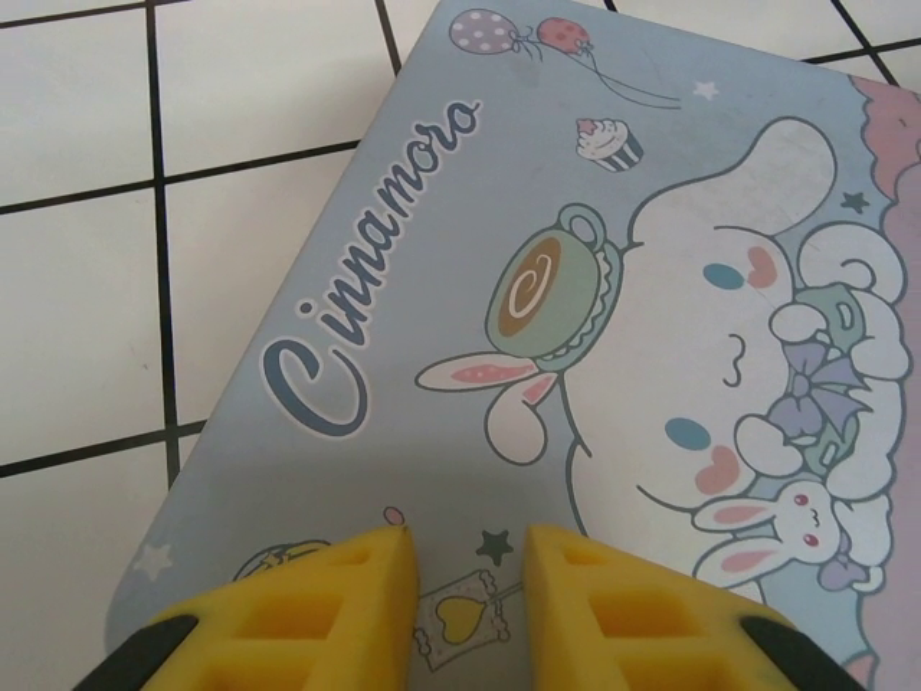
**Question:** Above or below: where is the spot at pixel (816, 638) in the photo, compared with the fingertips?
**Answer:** Below.

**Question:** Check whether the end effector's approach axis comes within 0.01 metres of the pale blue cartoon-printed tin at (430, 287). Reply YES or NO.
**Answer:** NO.

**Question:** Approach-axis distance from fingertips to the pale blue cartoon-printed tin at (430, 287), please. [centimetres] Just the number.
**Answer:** 3.7

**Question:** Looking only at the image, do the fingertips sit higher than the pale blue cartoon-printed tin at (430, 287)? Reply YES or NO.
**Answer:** NO.

